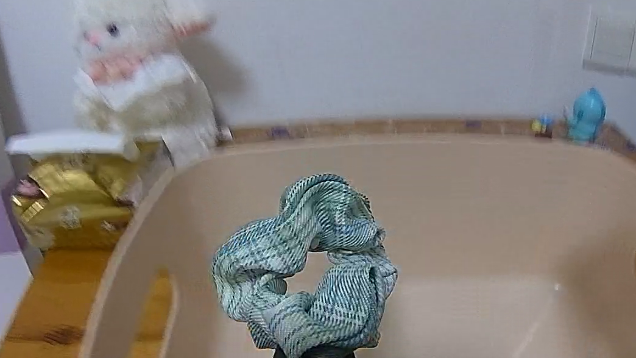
Quick check: width of the green cloth?
1: 0.055 metres
2: 0.029 metres
3: 0.016 metres
-> 1
From the camera's point of view, is the beige plastic tub or the white plush lamb farther away?
1: the beige plastic tub
2: the white plush lamb
-> 2
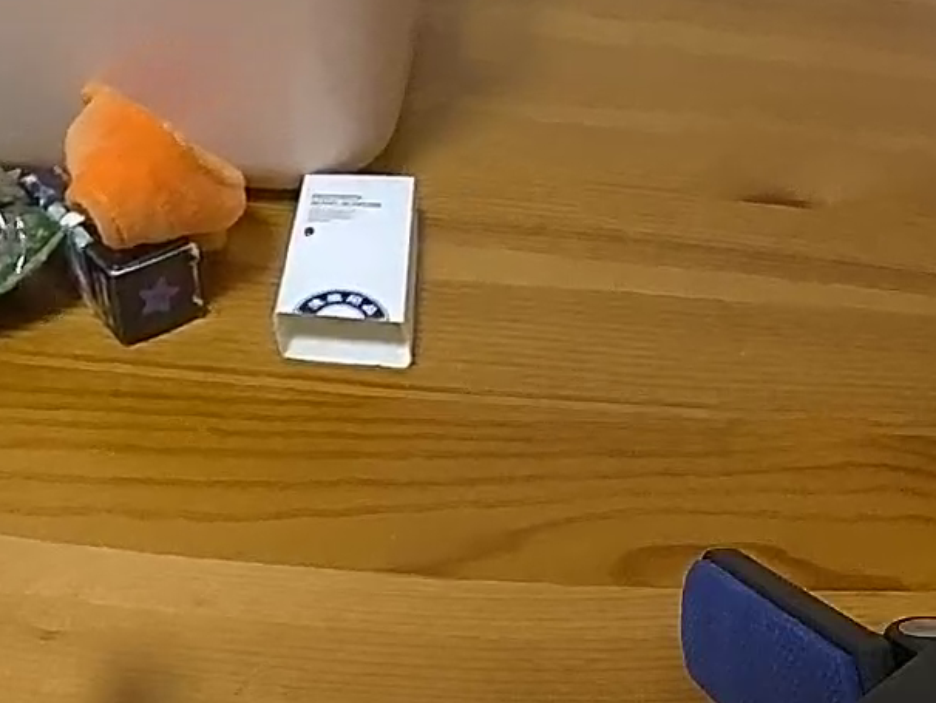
Quick check: width of the orange plush?
1: 0.014 metres
2: 0.031 metres
-> 2
